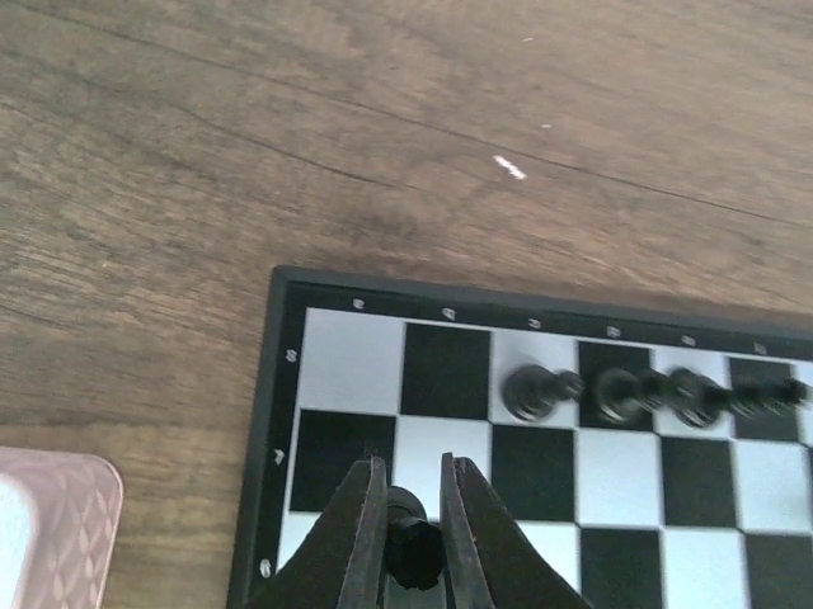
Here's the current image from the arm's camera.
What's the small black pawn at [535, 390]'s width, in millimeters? 17
